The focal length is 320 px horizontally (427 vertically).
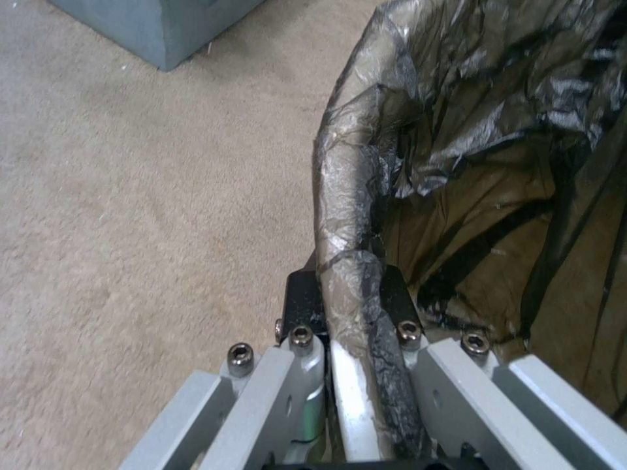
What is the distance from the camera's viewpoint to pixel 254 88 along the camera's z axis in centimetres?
41.9

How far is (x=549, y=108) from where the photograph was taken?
0.166 metres

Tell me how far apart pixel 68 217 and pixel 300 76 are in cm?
30.5

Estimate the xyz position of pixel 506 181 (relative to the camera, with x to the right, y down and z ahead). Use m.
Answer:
(0.115, -0.026, 0.188)

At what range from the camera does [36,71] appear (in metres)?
0.351

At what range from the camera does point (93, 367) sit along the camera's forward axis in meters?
0.246

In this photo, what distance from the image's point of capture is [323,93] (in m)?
0.453

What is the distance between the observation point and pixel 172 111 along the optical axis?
0.371 metres

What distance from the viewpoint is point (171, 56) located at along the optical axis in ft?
1.279

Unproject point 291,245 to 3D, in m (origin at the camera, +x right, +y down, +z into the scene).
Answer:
(-0.021, 0.005, 0.331)

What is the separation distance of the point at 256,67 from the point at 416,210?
0.327 meters

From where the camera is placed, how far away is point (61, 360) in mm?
243

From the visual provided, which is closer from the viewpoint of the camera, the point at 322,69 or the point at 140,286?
the point at 140,286

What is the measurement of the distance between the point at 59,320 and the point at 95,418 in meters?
0.069

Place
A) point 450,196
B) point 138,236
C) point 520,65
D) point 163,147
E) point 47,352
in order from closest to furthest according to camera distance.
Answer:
point 520,65 → point 450,196 → point 47,352 → point 138,236 → point 163,147

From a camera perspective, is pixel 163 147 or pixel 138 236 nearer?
pixel 138 236

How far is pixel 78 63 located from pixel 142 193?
168mm

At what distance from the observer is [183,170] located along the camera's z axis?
33.9 cm

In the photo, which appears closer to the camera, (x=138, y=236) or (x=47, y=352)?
(x=47, y=352)

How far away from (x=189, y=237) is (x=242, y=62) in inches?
8.75

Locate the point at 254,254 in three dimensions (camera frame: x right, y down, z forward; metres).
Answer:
(-0.056, 0.012, 0.316)

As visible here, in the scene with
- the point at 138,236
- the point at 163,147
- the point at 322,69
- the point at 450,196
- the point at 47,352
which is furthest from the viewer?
the point at 322,69

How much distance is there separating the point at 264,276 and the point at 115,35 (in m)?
0.302
